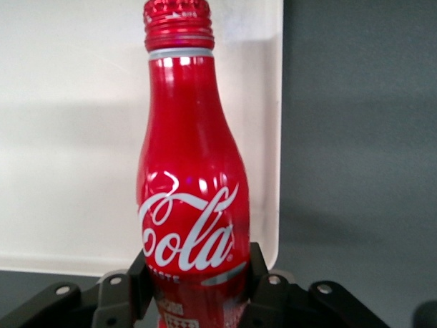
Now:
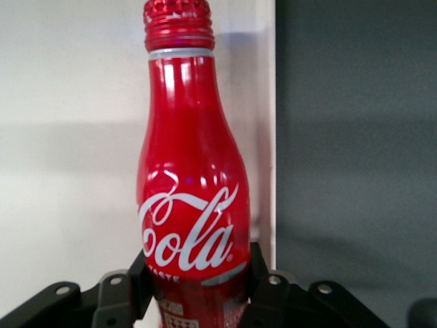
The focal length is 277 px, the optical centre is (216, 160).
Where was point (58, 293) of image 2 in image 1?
on the gripper
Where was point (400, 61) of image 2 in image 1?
[399, 4]
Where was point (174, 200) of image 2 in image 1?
moved
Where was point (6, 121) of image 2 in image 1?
[32, 67]
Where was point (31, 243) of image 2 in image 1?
[60, 182]
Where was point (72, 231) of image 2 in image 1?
[96, 170]
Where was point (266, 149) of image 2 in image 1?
[273, 90]
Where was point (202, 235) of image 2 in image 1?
moved
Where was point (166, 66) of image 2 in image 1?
moved
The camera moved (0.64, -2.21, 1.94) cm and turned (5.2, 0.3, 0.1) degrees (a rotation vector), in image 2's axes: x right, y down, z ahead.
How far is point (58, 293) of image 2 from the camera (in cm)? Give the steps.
Same point in image 1: it moves with the camera, so can't triangulate
Depth by eye ≈ 9.8 cm
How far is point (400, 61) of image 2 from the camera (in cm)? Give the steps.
Same point in image 1: (399, 4)
Lens distortion: small
Corrected for the turn = (399, 4) rotated by (-5.2, -0.3, -0.1) degrees = (389, 36)
Disparity in y = 36 − 61 = -25 px
Pixels from centre = 36 − 160 = -124 px
Depth = (focal length × move down − pixels from centre × move ahead) / disparity = (277 × (-2.21) − (-124) × 1.94) / (-25) = (-612.17 − (-240.56)) / (-25) = -371.61 / (-25) = 14.9 cm
